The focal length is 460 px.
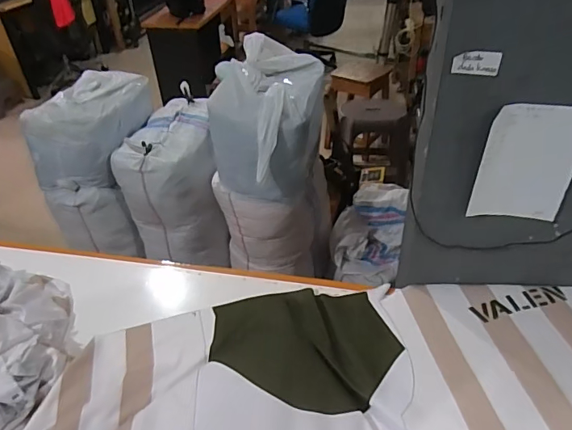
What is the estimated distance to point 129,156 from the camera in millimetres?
1469

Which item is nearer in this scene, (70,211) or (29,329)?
(29,329)

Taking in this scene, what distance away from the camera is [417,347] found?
0.81 meters

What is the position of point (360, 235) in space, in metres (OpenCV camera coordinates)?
(0.297, 0.082, 1.825)

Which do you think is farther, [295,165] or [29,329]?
[295,165]

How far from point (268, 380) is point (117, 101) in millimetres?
1217

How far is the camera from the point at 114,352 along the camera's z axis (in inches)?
32.97

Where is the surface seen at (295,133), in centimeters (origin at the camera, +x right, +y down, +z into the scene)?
(2.9, -23.9, 134.5)

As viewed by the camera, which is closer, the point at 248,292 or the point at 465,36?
the point at 465,36

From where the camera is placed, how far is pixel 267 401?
0.70m

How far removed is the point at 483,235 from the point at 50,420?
77.3 centimetres

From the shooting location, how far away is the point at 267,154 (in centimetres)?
132.1

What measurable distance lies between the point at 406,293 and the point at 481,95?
410 millimetres

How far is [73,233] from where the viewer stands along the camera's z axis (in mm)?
1643

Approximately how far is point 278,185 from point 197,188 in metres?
0.30

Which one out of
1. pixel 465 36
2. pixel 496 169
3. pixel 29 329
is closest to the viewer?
pixel 465 36

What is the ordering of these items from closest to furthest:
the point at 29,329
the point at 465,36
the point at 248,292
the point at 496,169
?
1. the point at 465,36
2. the point at 496,169
3. the point at 29,329
4. the point at 248,292

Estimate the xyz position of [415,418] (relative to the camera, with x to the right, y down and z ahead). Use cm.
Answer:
(20.2, 31.8, 71.5)

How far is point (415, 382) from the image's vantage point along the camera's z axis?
0.76m

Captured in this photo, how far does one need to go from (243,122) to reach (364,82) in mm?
1382

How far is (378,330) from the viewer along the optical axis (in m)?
0.85

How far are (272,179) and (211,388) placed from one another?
0.78 m

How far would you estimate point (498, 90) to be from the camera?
661 millimetres
